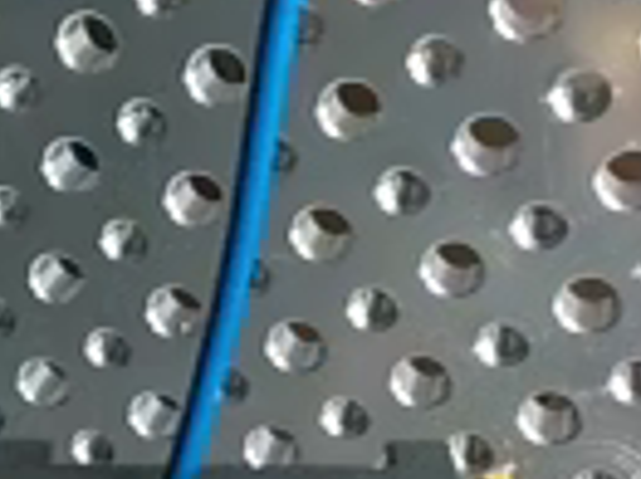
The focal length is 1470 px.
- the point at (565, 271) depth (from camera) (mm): 217
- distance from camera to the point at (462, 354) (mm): 226
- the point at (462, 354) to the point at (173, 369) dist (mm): 47
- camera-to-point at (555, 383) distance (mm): 225
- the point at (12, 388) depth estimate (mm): 245
